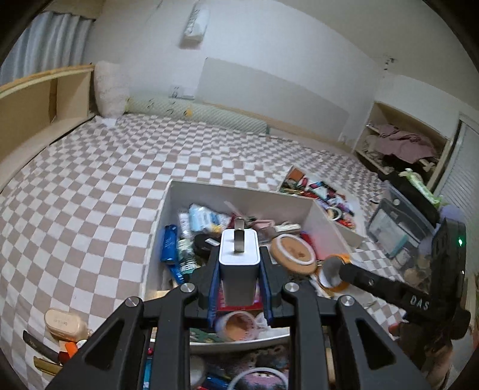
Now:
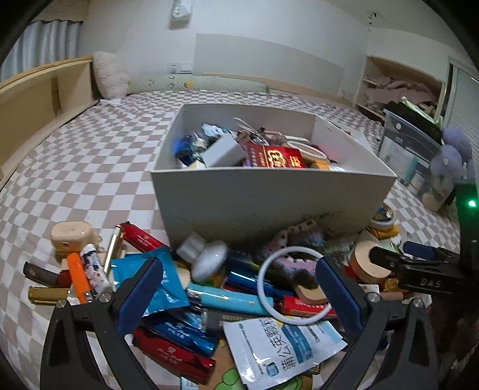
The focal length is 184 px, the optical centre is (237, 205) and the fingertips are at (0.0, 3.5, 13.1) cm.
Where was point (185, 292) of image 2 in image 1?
out of view
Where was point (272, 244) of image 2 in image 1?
[242, 364]
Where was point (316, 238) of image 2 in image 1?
[281, 360]
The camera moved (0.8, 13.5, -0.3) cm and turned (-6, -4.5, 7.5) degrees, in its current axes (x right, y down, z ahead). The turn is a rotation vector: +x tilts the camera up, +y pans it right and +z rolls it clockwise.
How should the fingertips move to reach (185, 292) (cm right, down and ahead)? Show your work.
In image 1: out of view, so can't triangulate
Depth by eye ≈ 14.5 cm
Right of the camera ≈ -4.6 cm
Down from the camera ≈ 7.6 cm
From the fingertips = (right, down, depth) - fingertips = (-4.6, 7.6, 14.5) - (0.0, 3.5, 13.1) = (-4.6, 4.1, 1.4) cm
Between the fingers? no
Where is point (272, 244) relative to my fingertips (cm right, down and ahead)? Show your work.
In image 1: (242, 364)
Lens distortion: too large to triangulate
Depth by eye ≈ 18.7 cm
Right of the camera = (x - centre x) × depth / focal length = (272 - 237) × 18.7 / 184 = 3.6 cm
Down from the camera = (y - centre y) × depth / focal length = (244 - 205) × 18.7 / 184 = 4.0 cm
From the fingertips = (right, down, depth) - fingertips = (3.6, 4.0, 18.7) - (0.0, 3.5, 13.1) = (3.6, 0.5, 5.6) cm
Between the fingers? no
